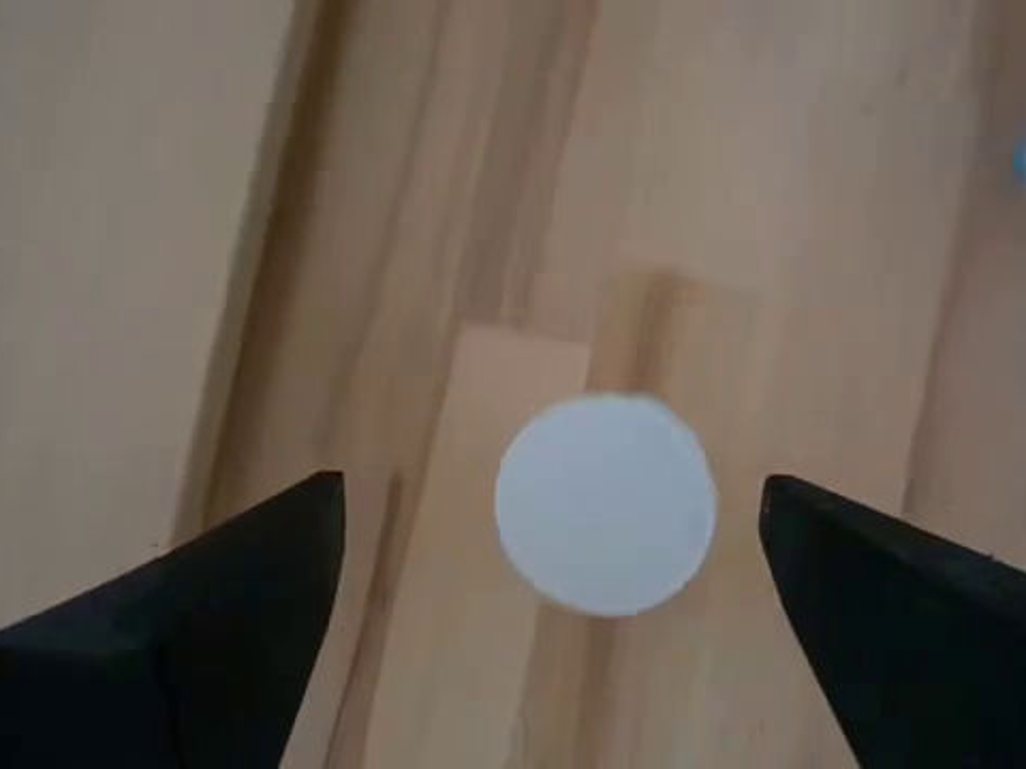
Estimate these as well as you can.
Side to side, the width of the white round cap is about 0.044 meters.
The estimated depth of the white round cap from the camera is 0.140 meters.
